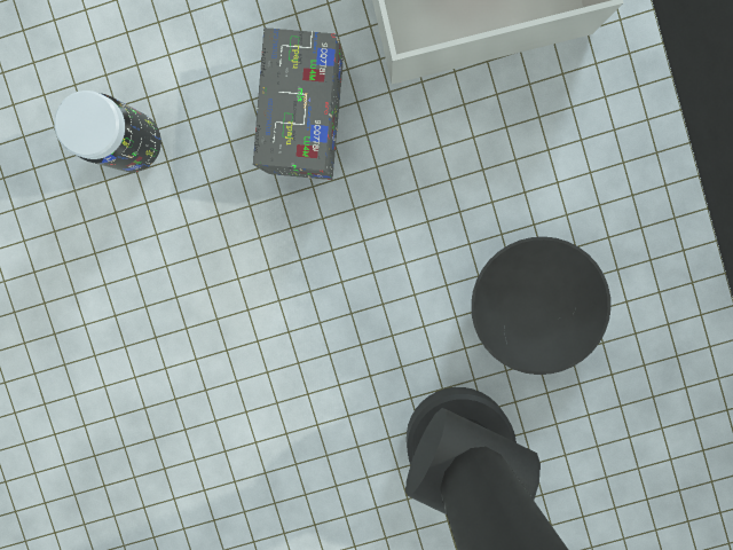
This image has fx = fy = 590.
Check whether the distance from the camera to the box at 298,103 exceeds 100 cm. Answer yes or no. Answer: no
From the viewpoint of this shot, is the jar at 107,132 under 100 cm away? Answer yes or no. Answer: yes
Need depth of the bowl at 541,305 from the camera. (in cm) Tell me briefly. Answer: That's 58 cm.
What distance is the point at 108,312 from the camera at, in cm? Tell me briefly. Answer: Roughly 60 cm from the viewpoint.
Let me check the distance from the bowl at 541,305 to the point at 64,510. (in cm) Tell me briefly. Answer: It's about 54 cm.
